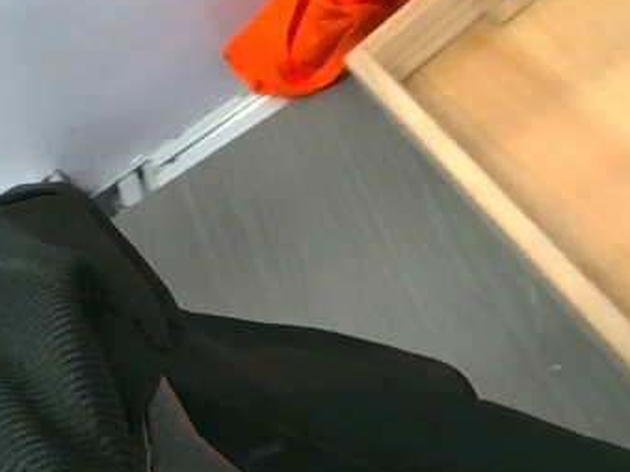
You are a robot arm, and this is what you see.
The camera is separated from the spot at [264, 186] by 654mm.
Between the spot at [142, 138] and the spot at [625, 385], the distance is 478mm.
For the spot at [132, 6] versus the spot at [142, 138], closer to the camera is the spot at [132, 6].
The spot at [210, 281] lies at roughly 636mm from the camera.
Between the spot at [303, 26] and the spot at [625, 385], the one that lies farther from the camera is the spot at [303, 26].
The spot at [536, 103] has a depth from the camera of 585mm.
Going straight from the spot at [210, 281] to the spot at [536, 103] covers 261mm.
